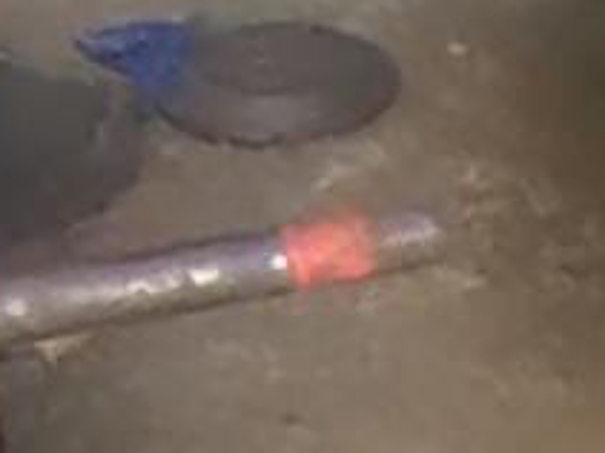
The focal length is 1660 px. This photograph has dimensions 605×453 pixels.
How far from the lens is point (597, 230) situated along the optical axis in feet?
2.64

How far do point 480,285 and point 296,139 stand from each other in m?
0.16

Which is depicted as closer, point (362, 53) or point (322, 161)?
point (322, 161)

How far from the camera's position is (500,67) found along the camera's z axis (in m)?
0.97

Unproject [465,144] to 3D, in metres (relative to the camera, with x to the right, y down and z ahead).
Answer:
(0.087, -0.044, 0.881)

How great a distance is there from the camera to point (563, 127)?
89.9cm

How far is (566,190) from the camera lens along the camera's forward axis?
834 millimetres

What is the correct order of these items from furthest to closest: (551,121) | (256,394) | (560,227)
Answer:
(551,121) → (560,227) → (256,394)

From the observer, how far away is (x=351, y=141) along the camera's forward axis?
892 millimetres

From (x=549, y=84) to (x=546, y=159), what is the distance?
0.10 metres

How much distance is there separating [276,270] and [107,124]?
662 mm

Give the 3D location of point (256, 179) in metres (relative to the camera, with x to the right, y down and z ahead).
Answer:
(-0.023, -0.024, 0.853)

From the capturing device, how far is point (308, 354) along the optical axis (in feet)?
2.39

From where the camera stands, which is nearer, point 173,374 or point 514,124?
point 173,374

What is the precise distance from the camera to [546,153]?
2.862ft

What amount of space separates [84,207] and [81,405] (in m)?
0.17

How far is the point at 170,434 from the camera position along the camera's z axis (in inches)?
27.42

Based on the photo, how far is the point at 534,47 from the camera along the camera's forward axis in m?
0.99

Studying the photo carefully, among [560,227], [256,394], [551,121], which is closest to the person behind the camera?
[256,394]

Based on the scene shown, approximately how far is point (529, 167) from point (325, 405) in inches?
8.31

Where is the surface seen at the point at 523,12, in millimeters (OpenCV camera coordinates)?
(137, -133, 1023)

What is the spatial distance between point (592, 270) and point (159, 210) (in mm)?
228

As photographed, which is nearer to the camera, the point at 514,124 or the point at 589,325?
the point at 589,325
